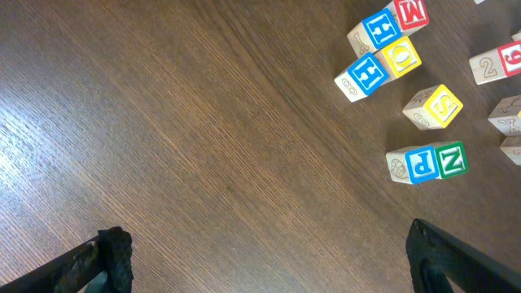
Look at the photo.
Input: Determine the axial distance between the fingertips and the yellow-faced cube at <435, 106>.
Output: Estimated 16.5 cm.
Input: If I wanted my jaws lined up with the yellow-faced cube at <435, 106>, how far would I slide sideways?
Output: Close to 16.3 cm right.
